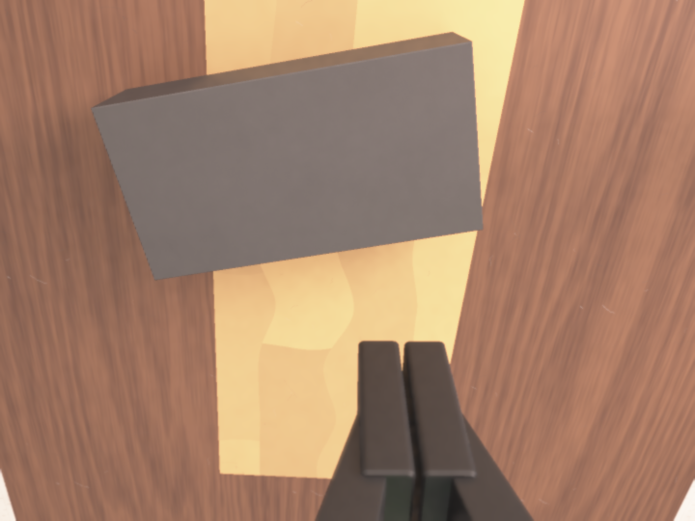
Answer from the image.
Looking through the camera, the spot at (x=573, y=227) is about 425 mm away.
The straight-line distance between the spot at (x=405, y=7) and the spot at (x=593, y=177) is 183 mm.
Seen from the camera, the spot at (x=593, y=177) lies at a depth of 407 mm.
